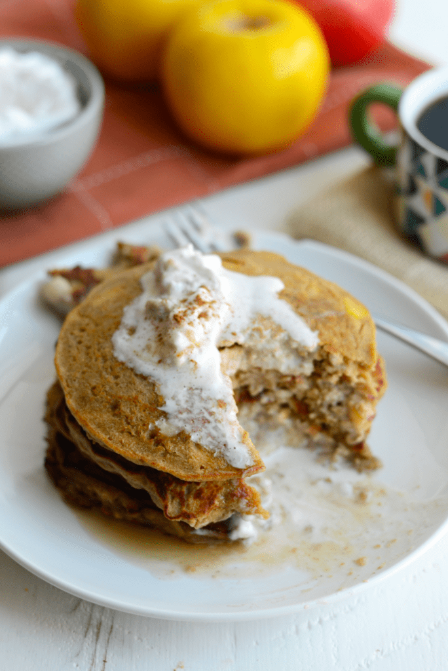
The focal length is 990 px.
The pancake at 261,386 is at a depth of 358 millimetres.
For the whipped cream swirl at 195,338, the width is 69 millimetres.
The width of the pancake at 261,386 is 119 millimetres.
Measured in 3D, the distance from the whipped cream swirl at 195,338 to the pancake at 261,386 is 39 millimetres.
